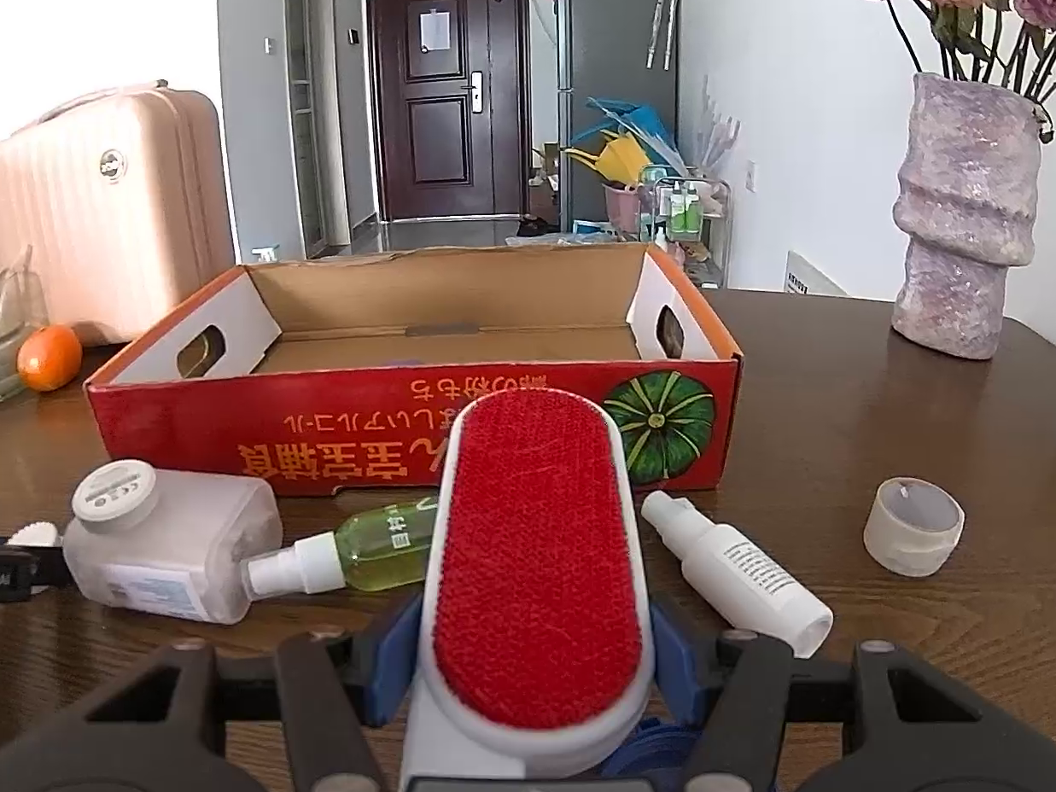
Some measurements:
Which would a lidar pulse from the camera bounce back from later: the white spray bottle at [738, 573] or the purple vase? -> the purple vase
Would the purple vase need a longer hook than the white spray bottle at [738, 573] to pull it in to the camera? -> yes
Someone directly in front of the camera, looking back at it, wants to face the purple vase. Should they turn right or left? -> left
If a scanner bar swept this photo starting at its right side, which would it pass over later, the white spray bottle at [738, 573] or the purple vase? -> the white spray bottle
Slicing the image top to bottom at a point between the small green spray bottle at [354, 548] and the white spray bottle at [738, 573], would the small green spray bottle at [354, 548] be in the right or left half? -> left
